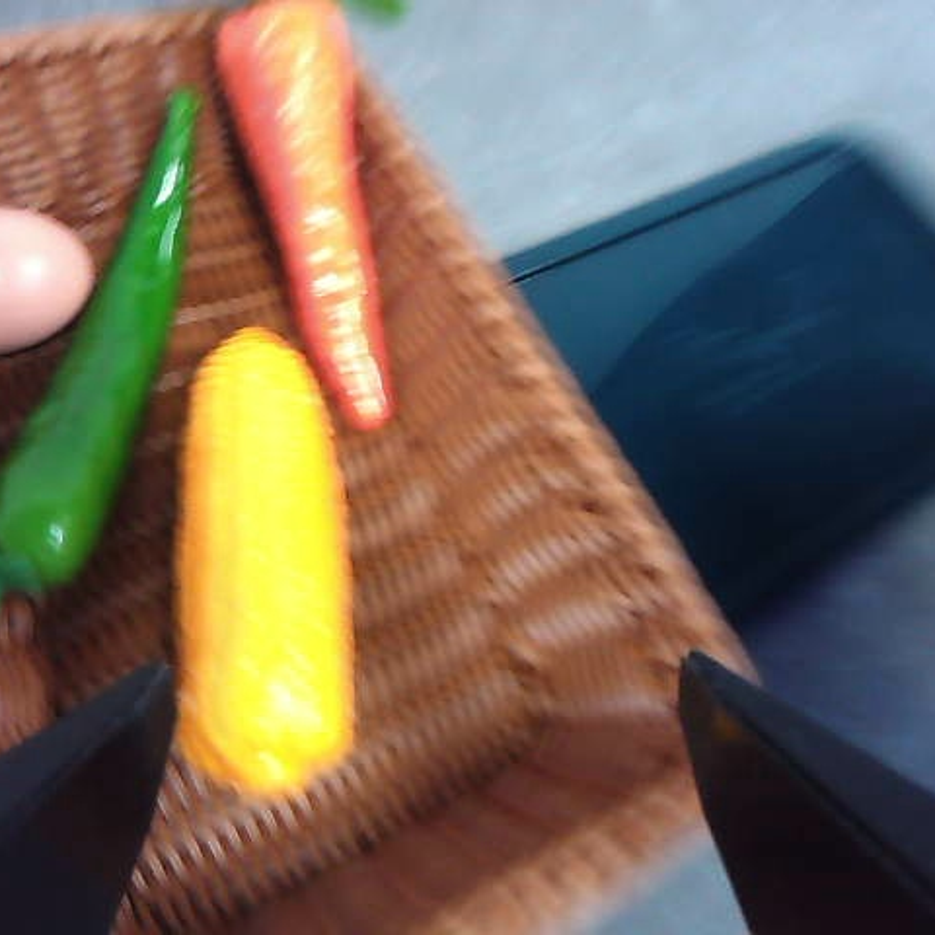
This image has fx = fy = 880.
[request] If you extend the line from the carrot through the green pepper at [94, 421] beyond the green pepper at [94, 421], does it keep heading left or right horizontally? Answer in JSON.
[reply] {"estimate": "left"}
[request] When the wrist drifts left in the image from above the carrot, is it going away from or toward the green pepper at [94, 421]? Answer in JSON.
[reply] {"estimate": "toward"}
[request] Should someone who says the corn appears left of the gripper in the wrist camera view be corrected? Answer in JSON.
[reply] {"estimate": "no"}
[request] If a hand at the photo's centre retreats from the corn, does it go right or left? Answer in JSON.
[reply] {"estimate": "right"}
